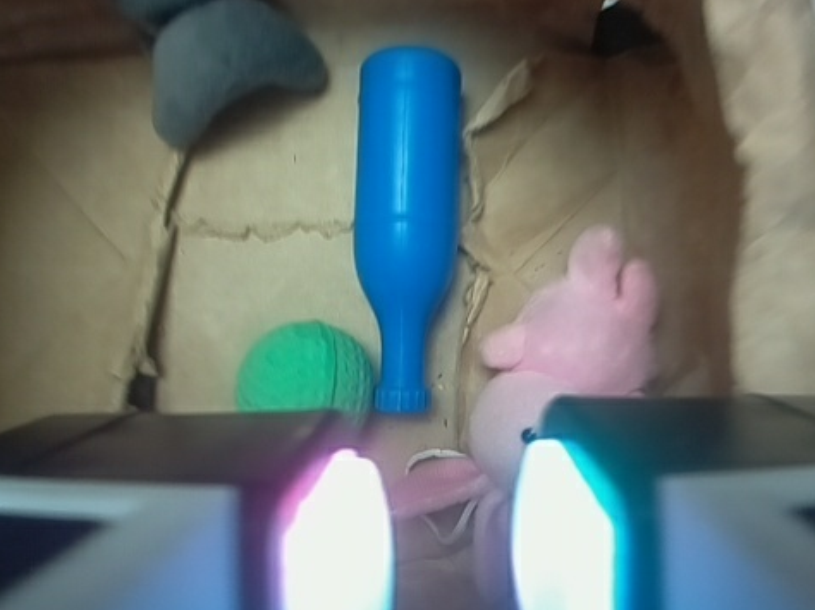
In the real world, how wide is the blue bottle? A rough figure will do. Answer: Approximately 34 mm.
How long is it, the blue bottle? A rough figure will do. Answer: close to 120 mm
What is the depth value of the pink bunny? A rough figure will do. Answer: That's 175 mm.
